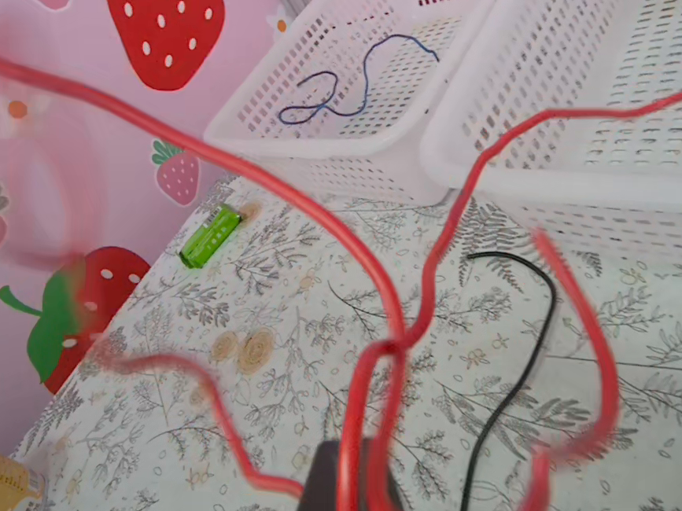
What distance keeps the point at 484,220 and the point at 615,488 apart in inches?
7.23

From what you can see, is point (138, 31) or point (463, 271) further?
point (138, 31)

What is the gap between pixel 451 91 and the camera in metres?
0.321

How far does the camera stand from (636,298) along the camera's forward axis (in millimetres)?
299

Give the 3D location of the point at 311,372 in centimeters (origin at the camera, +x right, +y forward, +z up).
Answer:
(-2.1, 40.1, -7.6)

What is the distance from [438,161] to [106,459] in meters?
0.371

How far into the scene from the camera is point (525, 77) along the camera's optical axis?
356 millimetres

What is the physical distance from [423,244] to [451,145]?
118 millimetres

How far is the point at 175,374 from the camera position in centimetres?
48.9

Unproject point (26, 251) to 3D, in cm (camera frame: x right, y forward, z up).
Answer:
(-34.9, 60.1, 0.8)

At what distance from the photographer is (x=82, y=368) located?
0.583m

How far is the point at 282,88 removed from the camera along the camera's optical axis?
54.6 centimetres

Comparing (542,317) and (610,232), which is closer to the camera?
(610,232)

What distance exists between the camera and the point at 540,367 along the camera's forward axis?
30.8cm

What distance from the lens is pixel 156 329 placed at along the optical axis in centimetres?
55.1

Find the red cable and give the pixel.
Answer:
(178, 136)

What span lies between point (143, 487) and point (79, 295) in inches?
11.74

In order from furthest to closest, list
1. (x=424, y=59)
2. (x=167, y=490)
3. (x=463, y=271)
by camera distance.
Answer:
(x=424, y=59) → (x=167, y=490) → (x=463, y=271)
